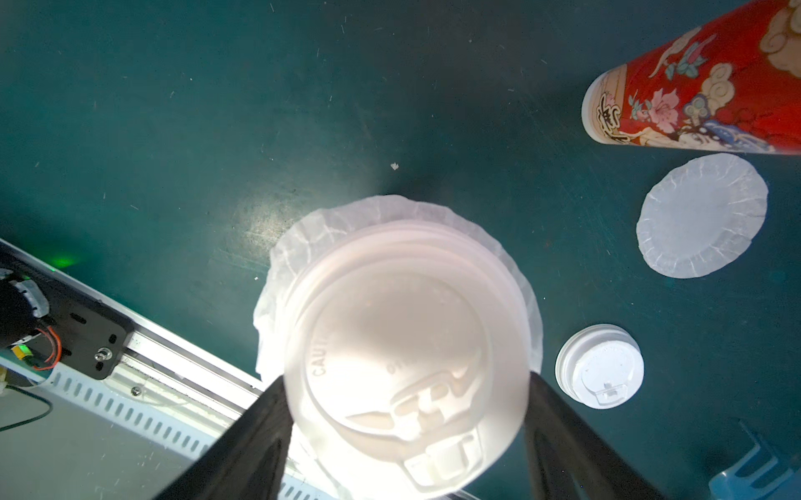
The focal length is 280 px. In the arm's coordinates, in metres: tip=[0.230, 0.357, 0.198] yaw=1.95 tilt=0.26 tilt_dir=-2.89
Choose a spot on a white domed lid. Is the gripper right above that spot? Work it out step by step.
White domed lid: pixel (390, 337)
Spot straight below the gripper: (401, 399)
Offset right in the image ≈ -0.004 m
Offset up in the image ≈ 0.023 m
Image right, in the arm's axes = (cos(yaw), sin(yaw)) = (cos(1.95), sin(1.95)) = (-0.370, 0.929)
Image up, in the arm's axes = (-sin(yaw), cos(yaw)) = (-0.929, -0.370)
Move = offset right × image right + offset up × image up = -0.004 × (-0.370, 0.929) + 0.023 × (-0.929, -0.370) = (-0.020, -0.012) m
Goal = tip + move = (0.230, 0.357) + (-0.020, -0.012) = (0.210, 0.345) m
Distance to move = √((-0.020)² + (-0.012)²) = 0.023 m
Lined up (within 0.02 m)? 0.023 ≥ 0.02, so no
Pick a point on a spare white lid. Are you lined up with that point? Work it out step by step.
Spare white lid: pixel (600, 366)
Spot straight below the gripper: (401, 399)
Offset right in the image ≈ 0.222 m
Offset up in the image ≈ -0.115 m, ignoring height (the point only appears above the landing spot because of the viewpoint)
Image right, in the arm's axes = (cos(yaw), sin(yaw)) = (cos(1.95), sin(1.95)) = (-0.370, 0.929)
Image up, in the arm's axes = (-sin(yaw), cos(yaw)) = (-0.929, -0.370)
Move = offset right × image right + offset up × image up = 0.222 × (-0.370, 0.929) + (-0.115) × (-0.929, -0.370) = (0.025, 0.249) m
Goal = tip + move = (0.230, 0.357) + (0.025, 0.249) = (0.255, 0.606) m
Distance to move = √(0.025² + 0.249²) = 0.250 m
Lined up (within 0.02 m)? 0.250 ≥ 0.02, so no
